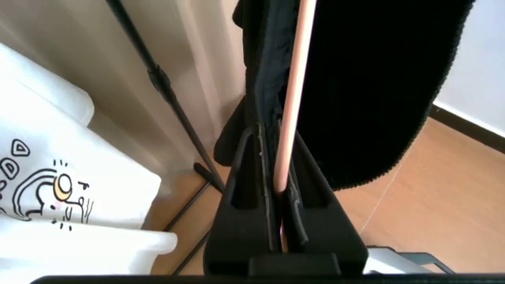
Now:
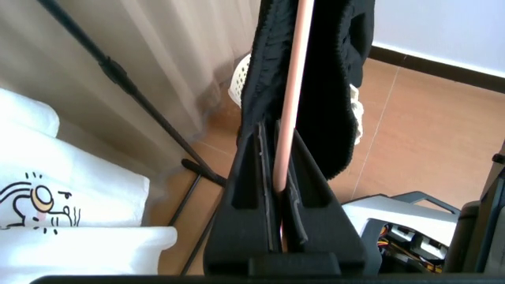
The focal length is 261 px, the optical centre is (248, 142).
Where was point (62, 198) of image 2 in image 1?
[80, 188]
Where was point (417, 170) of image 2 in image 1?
[428, 227]
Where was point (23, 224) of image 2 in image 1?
[40, 211]
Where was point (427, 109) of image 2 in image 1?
[450, 167]
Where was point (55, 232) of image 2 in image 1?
[70, 228]
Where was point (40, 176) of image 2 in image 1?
[66, 164]
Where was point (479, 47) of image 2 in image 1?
out of view
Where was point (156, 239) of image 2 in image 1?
[156, 244]
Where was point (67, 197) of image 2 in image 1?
[84, 188]
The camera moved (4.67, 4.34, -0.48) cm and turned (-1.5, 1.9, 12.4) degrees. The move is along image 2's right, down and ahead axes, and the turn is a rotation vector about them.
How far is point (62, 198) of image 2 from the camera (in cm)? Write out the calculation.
In image 1: (80, 188)
Lens distortion: small
Without the rotation = (80, 188) rotated by (1.5, -1.9, -12.4) degrees = (82, 218)
Shift in x = 82 − 62 = 20 px
Pixels from centre = 82 − 248 = -166 px
Depth = (focal length × move right − pixels from centre × move ahead) ÷ shift = (261 × 4.67 − (-166) × (-0.48)) ÷ 20 = (1218.87 − 79.68) ÷ 20 = 1139.19 ÷ 20 = 57.0 cm
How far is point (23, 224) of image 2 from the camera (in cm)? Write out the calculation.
In image 1: (40, 211)
Lens distortion: small
Without the rotation = (40, 211) rotated by (1.5, -1.9, -12.4) degrees = (47, 250)
Shift in y = 250 − 224 = 26 px
Pixels from centre = 250 − 142 = 108 px
Depth = (focal length × move down − pixels from centre × move ahead) ÷ shift = (261 × 4.34 − 108 × (-0.48)) ÷ 26 = (1132.74 − (-51.84)) ÷ 26 = 1184.58 ÷ 26 = 45.6 cm
